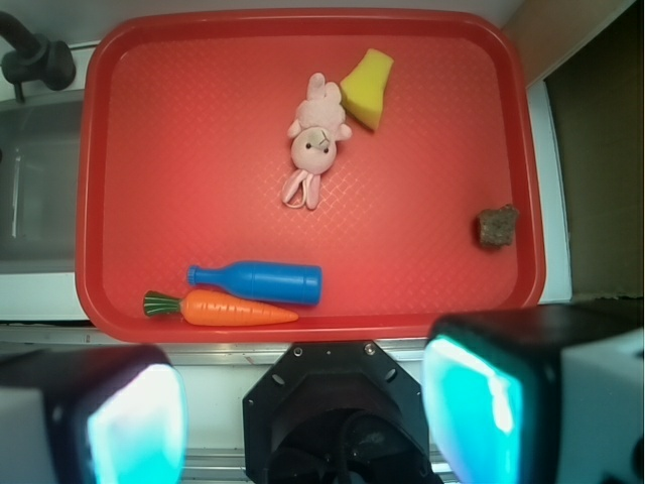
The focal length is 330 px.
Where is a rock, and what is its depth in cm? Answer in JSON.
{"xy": [497, 226], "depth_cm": 27.4}
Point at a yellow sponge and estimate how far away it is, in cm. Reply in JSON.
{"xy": [367, 88], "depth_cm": 28.0}
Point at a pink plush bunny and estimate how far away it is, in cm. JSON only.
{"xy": [315, 139], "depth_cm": 27.4}
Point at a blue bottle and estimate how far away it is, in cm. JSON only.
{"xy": [257, 283], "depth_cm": 26.8}
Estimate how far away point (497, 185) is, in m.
0.303
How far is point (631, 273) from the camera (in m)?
0.241
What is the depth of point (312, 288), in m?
0.268
